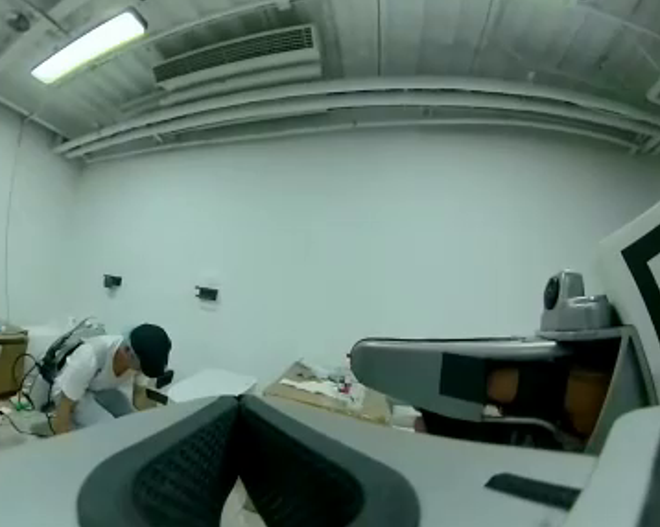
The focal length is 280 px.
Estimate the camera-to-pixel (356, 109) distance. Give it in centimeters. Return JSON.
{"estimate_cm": 235}

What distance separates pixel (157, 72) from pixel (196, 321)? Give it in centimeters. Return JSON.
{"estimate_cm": 216}

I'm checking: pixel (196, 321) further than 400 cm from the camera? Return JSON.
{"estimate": false}

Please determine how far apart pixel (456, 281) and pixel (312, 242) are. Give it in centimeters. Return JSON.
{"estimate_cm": 111}

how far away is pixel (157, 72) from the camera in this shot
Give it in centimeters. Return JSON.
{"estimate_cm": 169}

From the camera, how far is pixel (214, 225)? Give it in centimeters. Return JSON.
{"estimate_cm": 232}

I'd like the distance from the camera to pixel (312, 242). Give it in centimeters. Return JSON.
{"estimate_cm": 223}

